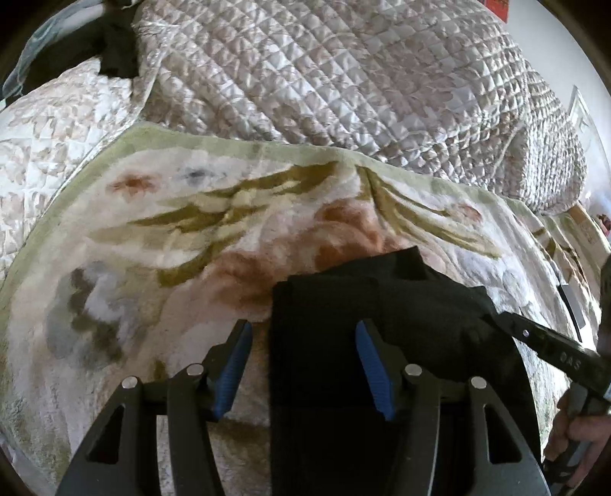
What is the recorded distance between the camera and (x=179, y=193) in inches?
8.48

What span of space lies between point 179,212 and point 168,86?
285 millimetres

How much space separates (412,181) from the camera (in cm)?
35.4

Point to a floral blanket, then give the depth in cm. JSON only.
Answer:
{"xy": [160, 244], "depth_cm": 16.9}

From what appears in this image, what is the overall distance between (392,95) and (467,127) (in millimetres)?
171

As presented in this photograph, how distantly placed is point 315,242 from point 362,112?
0.997ft

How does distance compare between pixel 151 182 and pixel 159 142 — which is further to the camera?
pixel 159 142

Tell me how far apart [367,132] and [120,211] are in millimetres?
398

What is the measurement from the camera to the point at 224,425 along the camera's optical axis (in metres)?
0.099

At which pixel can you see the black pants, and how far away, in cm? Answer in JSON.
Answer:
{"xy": [420, 314], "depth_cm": 12.2}

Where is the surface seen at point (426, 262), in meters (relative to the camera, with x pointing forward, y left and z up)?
(0.213, -0.125, -0.001)

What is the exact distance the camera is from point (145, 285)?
142 millimetres

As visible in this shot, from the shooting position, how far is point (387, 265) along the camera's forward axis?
0.565ft

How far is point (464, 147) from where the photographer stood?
383mm

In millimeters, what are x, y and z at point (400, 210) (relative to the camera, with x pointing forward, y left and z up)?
(274, -125, 65)

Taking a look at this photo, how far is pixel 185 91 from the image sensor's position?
284 mm

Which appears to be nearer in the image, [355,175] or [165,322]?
[165,322]

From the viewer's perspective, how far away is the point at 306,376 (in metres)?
0.106
